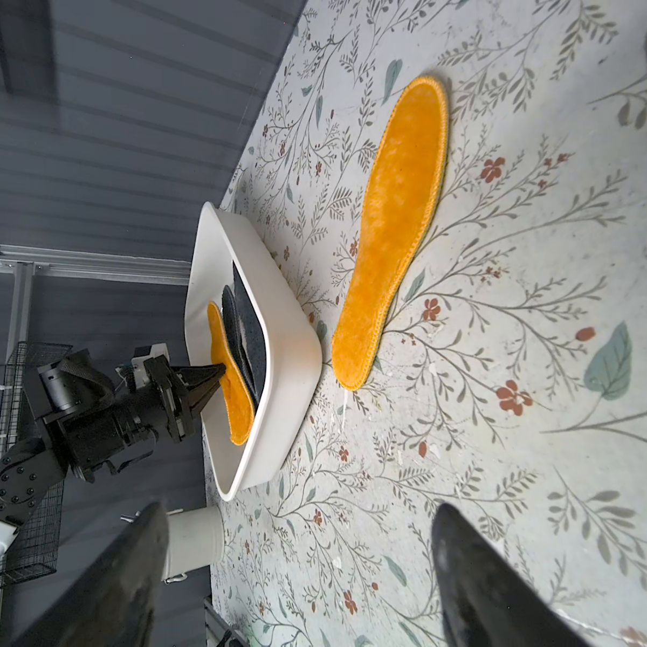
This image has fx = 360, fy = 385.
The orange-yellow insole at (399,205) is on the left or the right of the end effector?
Right

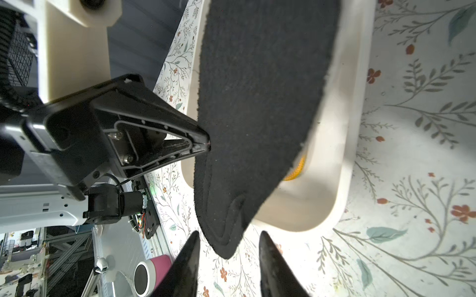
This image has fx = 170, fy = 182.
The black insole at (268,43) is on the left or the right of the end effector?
Right

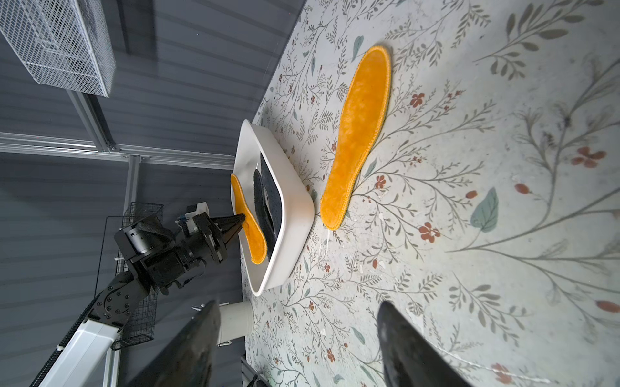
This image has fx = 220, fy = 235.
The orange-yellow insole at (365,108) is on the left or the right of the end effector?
Right

